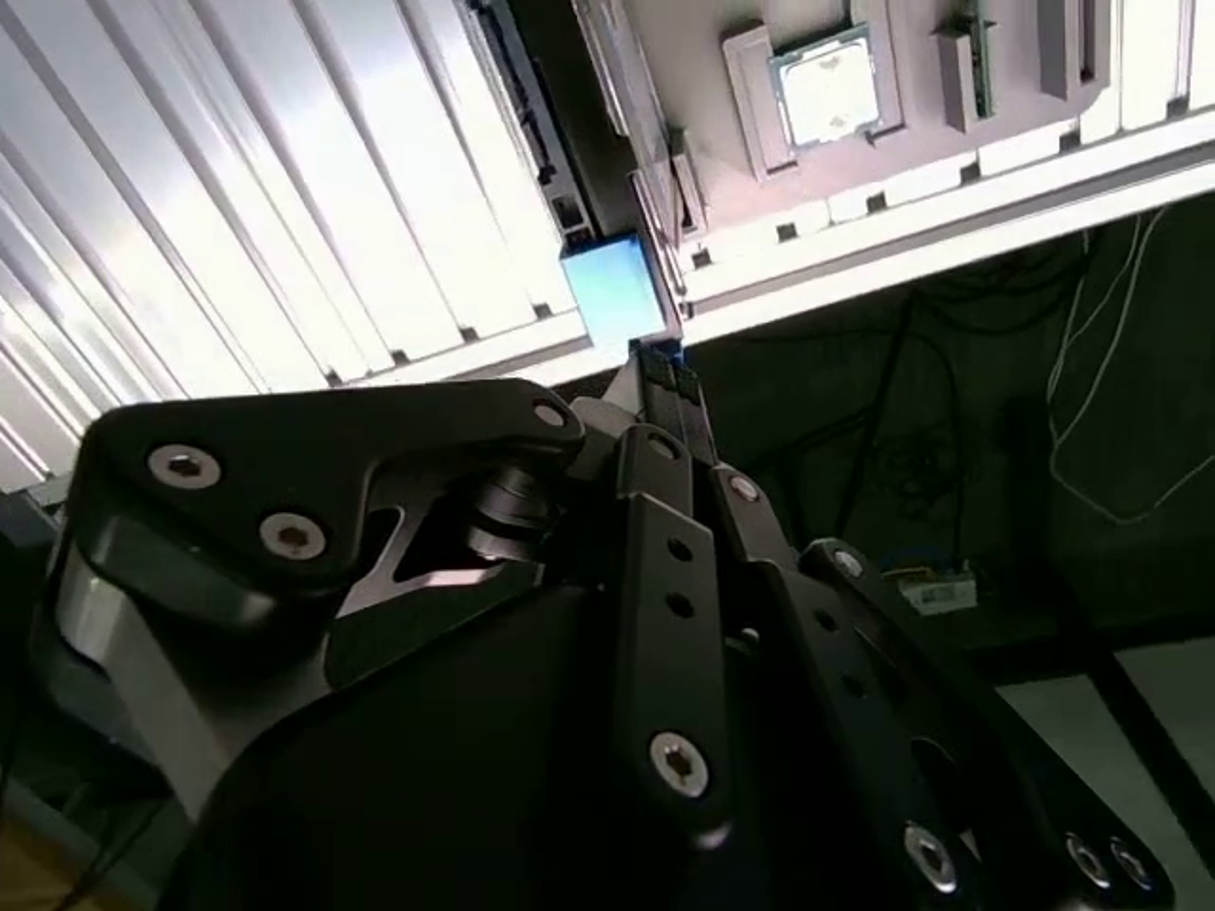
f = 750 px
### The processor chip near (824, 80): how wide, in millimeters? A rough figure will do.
About 36 millimeters

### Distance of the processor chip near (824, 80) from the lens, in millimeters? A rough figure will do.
About 284 millimeters

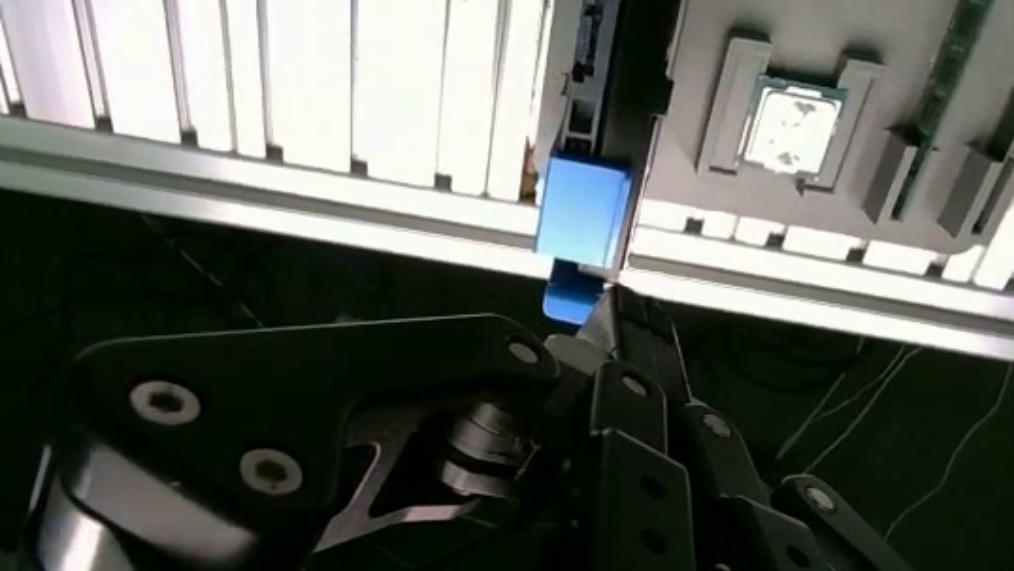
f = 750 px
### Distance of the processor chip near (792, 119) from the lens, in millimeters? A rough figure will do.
About 305 millimeters

